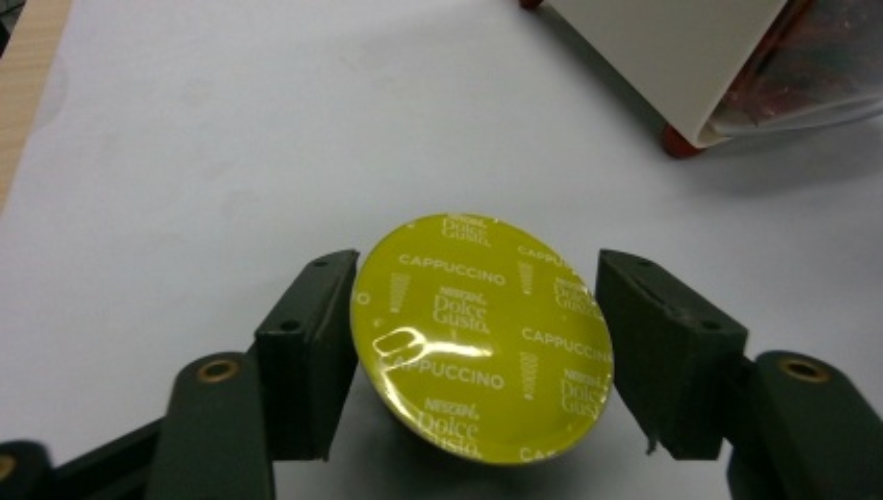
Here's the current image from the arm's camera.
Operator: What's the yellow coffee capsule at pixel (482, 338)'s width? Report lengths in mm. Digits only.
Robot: 49
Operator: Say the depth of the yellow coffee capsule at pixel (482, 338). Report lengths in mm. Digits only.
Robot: 80
